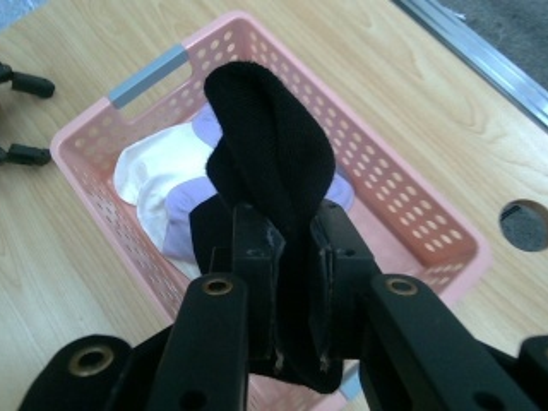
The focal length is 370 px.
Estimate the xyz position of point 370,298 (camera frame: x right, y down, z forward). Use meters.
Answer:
(0.019, 0.018, 0.073)

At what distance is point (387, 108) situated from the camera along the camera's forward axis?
38.9 centimetres

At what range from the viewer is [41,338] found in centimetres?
33.5

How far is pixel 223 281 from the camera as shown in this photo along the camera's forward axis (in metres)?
0.073

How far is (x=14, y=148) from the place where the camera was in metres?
0.345

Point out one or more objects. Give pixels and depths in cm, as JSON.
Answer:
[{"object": "black sock", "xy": [273, 161], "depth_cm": 9.7}, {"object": "basket", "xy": [439, 232], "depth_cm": 29.9}]

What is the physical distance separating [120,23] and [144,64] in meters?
0.068

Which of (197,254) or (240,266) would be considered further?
(197,254)

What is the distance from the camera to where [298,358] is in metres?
0.094

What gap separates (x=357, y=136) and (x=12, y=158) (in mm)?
324

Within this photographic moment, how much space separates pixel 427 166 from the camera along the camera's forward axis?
1.217 feet

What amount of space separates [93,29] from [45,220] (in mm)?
232

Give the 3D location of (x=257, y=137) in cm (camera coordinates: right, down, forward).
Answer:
(-0.4, -1.8, 9.8)

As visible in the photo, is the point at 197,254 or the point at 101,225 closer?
the point at 101,225

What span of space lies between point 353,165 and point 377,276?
0.275 meters

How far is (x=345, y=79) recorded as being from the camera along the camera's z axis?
1.313ft

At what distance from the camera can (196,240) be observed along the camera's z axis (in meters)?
0.319
